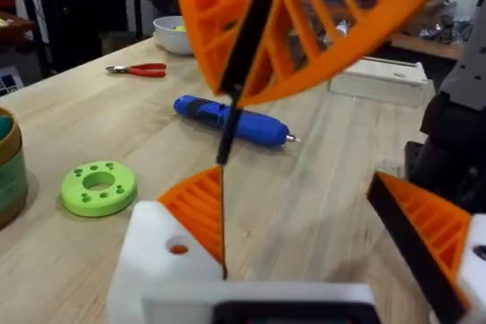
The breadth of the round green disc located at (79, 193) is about 8.8 centimeters.
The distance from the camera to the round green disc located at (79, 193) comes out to 38.1 centimeters.
